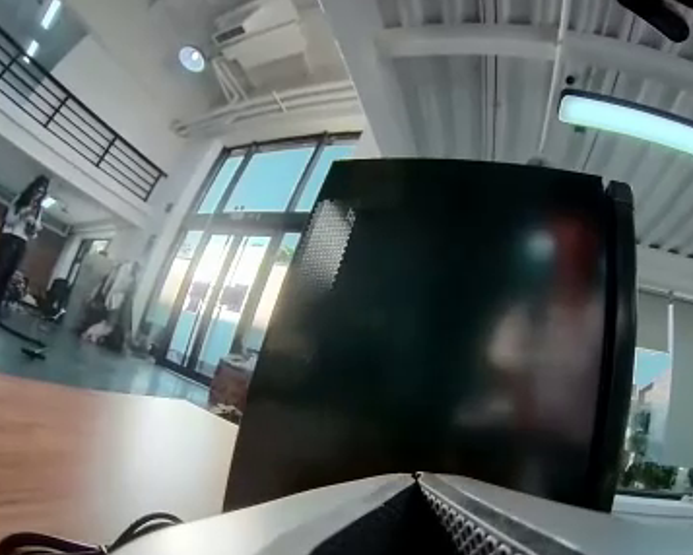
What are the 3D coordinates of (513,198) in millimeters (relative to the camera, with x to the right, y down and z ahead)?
(176, -92, 287)

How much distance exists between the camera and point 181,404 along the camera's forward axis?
84.0cm

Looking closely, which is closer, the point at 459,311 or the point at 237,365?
the point at 459,311

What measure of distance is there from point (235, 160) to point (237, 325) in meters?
3.775

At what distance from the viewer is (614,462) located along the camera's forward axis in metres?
0.144

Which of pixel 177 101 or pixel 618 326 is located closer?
pixel 618 326

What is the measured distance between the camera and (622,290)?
19.9cm

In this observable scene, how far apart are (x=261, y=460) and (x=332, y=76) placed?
5.902m

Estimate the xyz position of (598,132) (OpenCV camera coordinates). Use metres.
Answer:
(1.689, -1.131, 1.553)

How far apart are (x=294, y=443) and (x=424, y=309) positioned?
0.189 m

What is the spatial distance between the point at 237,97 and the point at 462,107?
5.492m

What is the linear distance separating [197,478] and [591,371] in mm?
599

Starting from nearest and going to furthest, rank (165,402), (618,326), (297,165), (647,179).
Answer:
(618,326), (165,402), (647,179), (297,165)

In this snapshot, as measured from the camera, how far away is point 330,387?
0.281m

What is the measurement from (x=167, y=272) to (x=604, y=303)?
6.399m

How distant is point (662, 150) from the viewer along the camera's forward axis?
1.335 metres

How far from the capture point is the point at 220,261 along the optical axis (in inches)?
196.06

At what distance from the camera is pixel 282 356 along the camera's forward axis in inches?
12.57

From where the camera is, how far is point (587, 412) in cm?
17.2

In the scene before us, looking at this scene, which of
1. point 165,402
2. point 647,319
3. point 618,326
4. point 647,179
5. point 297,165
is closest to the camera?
point 618,326

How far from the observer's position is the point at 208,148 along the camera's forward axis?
246.62 inches

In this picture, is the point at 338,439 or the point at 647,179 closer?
the point at 338,439

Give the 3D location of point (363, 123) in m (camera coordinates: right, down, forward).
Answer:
(0.214, -2.603, 4.839)
